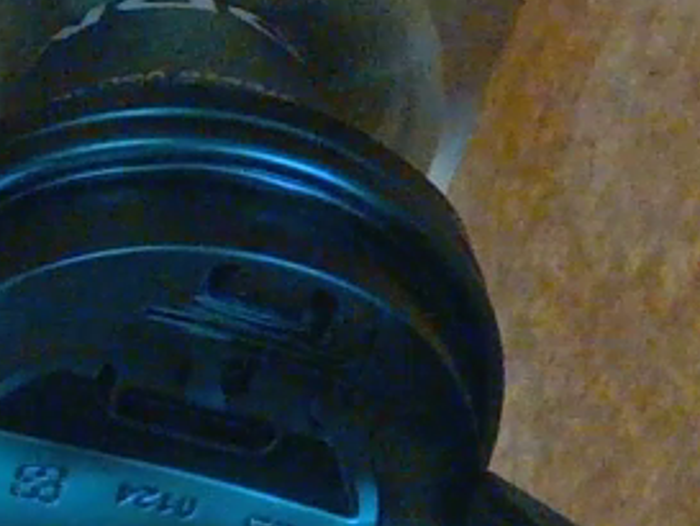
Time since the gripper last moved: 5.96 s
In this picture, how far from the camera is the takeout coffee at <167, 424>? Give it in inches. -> About 4.7in.
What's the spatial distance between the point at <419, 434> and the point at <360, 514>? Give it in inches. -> 0.5in
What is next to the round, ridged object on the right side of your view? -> A brown, mottled surface is next to it on the right.
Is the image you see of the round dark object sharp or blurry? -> Somewhat blurry
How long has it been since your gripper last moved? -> It has been 5.96 s since my gripper last moved.
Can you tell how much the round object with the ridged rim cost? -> No, I can't tell its price from the photo.
